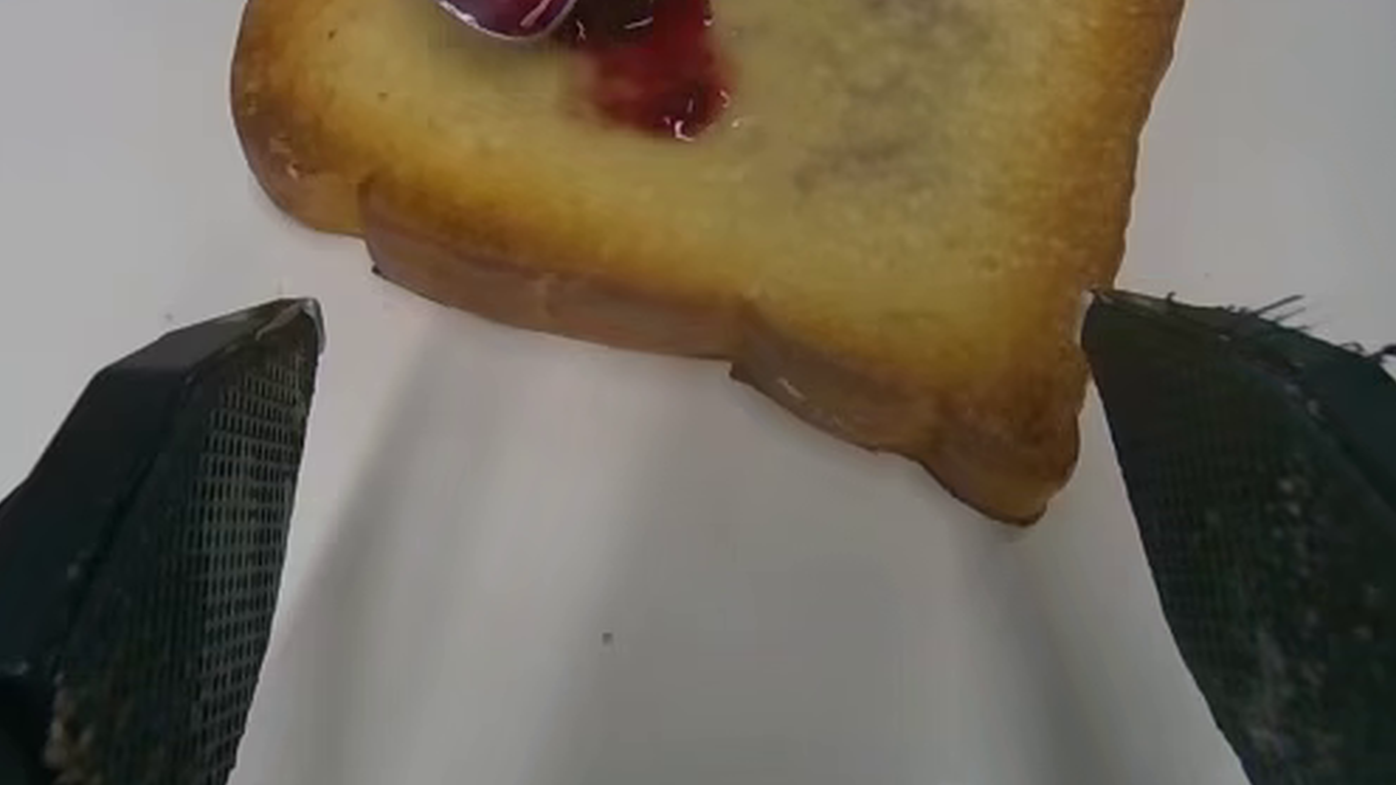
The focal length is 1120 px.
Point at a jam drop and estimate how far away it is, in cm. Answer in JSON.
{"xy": [643, 18], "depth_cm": 15.5}
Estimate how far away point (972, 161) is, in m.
0.135
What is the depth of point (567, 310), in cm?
14.3
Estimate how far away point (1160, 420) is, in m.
0.086
